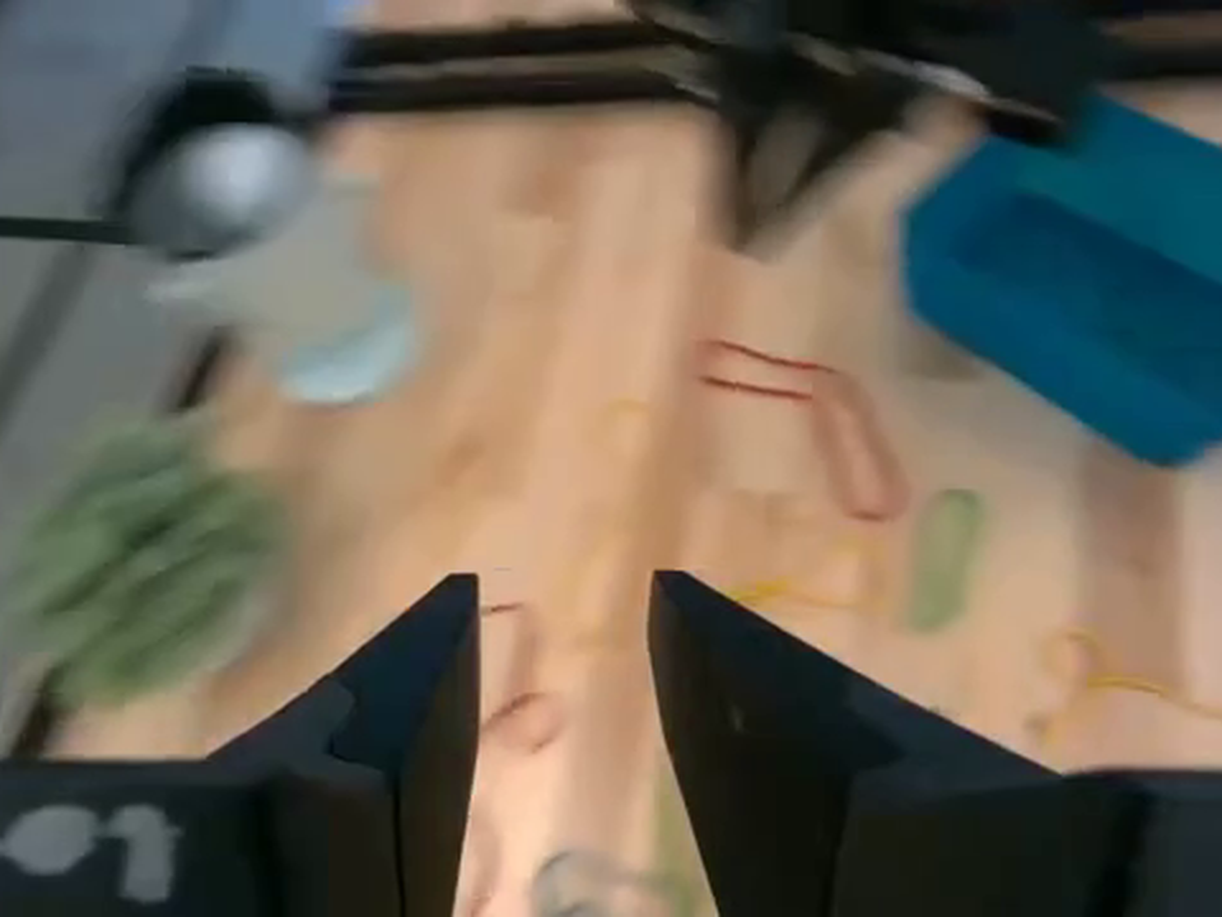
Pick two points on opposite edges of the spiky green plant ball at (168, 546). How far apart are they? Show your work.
True span ≈ 13.1 cm
Edge pixels: (53, 663), (242, 473)
Span in pixels = √((242 - 53)² + (663 - 473)²) = 268 px
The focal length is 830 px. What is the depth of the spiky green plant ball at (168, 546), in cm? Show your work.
Distance from the camera = focal length × true span / span in pixels = 830 × 13.1 / 268 = 40.6 cm
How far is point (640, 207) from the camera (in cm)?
56.2
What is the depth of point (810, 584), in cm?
42.3
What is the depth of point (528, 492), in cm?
49.2
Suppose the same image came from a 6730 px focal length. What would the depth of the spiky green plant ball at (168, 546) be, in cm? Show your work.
Distance from the camera = focal length × true span / span in pixels = 6730 × 13.1 / 268 = 329.0 cm
